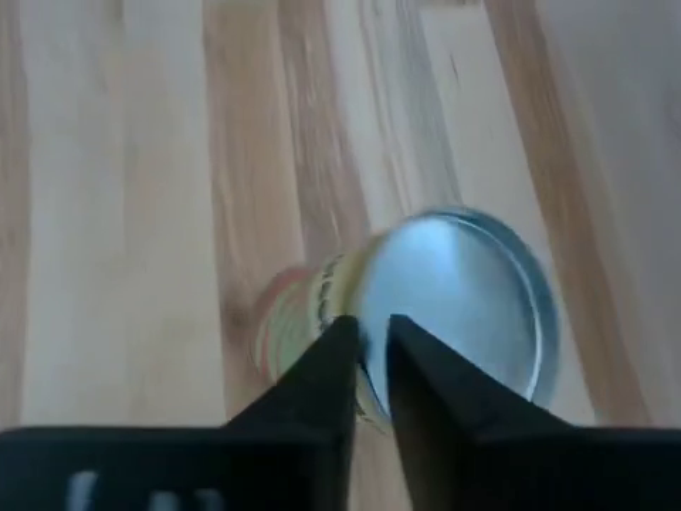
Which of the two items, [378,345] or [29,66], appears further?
[29,66]

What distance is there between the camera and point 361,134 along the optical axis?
0.830 ft

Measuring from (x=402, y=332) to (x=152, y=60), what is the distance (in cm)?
23.2

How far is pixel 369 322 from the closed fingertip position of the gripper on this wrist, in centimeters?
0.8

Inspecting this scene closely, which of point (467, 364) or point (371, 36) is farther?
point (371, 36)

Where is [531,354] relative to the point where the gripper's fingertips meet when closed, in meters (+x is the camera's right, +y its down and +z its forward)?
(0.044, 0.008, 0.016)

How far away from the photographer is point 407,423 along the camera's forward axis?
0.293 feet

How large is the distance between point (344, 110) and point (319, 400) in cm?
21.7

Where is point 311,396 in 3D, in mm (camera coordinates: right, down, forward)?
(-4, 20, 66)

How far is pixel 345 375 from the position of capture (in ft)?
0.24

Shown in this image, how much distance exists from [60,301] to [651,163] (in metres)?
0.33

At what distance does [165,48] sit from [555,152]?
0.23 metres

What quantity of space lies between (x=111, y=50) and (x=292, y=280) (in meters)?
0.16

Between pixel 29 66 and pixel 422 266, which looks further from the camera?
pixel 29 66

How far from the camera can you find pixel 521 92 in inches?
10.77

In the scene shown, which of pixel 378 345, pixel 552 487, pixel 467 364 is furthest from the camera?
pixel 378 345

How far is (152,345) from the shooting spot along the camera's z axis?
20.9cm

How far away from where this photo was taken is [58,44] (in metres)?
0.25

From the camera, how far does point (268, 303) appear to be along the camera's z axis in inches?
8.71

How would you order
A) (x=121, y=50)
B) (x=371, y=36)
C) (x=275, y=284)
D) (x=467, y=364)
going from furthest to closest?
(x=371, y=36) → (x=121, y=50) → (x=275, y=284) → (x=467, y=364)

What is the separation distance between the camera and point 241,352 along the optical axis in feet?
0.70

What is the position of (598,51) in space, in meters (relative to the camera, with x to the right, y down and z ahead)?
(0.160, -0.127, 0.289)

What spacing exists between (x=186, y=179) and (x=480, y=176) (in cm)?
15.7

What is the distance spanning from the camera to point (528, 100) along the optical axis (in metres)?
0.27

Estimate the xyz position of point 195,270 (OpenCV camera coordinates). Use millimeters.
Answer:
(-71, 7, 221)

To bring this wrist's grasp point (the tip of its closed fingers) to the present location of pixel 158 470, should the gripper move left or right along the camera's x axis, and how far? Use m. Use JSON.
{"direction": "left", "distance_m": 0.021}

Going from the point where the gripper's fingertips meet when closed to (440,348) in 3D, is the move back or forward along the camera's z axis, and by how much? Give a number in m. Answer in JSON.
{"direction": "back", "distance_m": 0.025}
